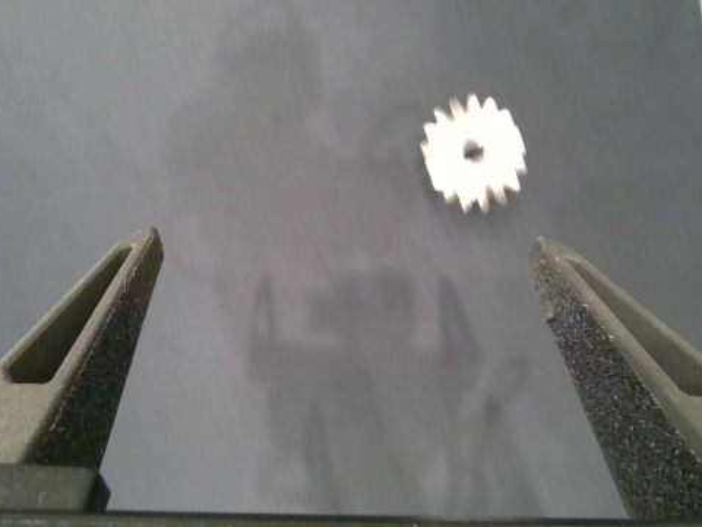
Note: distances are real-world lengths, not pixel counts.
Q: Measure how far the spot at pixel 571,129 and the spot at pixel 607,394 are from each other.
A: 22.3 cm
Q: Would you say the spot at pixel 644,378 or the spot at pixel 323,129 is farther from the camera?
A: the spot at pixel 323,129
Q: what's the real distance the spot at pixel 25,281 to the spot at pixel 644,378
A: 31.8 cm
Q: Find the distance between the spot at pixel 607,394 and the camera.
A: 9.7 cm
